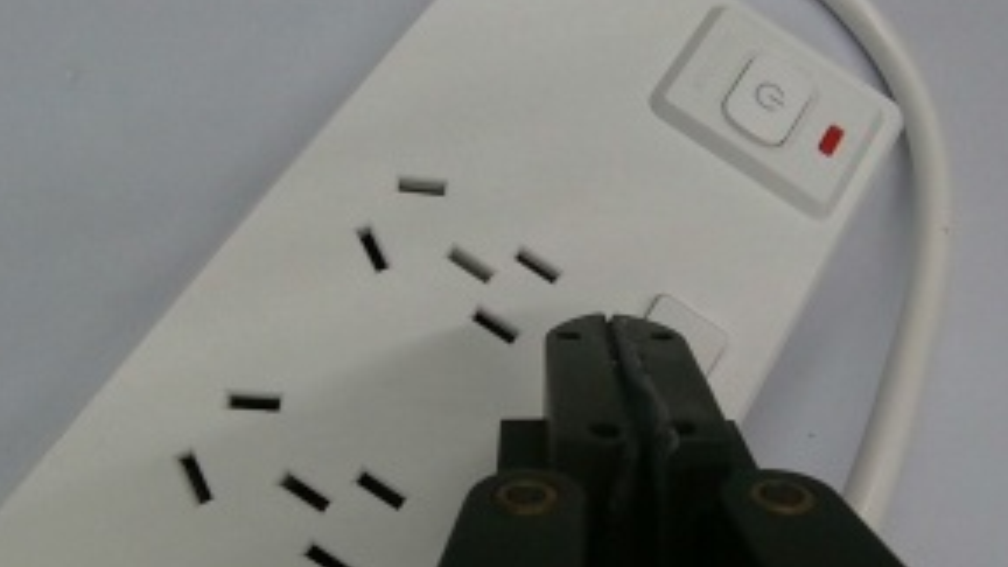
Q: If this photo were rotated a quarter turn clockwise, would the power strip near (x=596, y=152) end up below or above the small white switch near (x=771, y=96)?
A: above
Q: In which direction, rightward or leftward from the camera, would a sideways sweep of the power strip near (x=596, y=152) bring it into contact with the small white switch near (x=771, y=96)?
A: rightward
